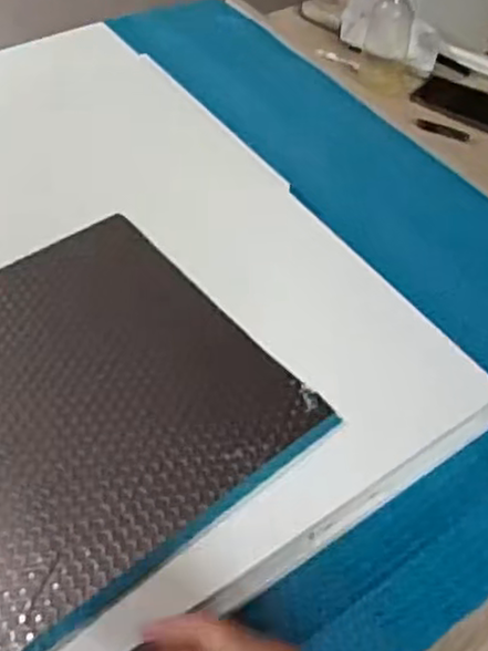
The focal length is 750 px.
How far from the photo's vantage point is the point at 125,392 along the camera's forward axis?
681 mm

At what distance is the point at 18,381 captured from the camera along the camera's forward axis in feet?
2.258

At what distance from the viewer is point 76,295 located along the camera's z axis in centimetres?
75.2

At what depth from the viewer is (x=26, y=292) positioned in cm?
75.3

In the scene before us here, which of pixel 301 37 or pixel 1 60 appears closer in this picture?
pixel 1 60

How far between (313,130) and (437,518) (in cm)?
54.5

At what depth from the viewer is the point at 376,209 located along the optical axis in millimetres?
926

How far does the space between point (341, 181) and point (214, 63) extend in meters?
0.309

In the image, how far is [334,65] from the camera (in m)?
1.180

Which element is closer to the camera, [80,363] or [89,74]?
[80,363]

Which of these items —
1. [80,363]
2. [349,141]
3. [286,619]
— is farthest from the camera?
[349,141]

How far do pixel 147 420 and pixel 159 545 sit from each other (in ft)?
0.357

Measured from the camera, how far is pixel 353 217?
0.925m

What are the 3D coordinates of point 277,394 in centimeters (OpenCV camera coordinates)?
(3.0, 6.1, 68.8)

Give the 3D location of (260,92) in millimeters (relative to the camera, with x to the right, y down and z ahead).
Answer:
(24, -340, 1061)

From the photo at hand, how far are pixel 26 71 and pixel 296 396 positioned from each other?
2.063 feet

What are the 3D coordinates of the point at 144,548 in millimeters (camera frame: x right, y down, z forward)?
(-77, 169, 596)

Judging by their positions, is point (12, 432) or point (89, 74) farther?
point (89, 74)

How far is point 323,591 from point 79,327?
323 millimetres

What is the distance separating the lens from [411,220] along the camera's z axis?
90.6 centimetres

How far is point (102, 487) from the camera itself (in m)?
0.622

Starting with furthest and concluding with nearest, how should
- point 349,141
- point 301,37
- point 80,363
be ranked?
point 301,37
point 349,141
point 80,363

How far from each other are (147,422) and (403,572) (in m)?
0.251
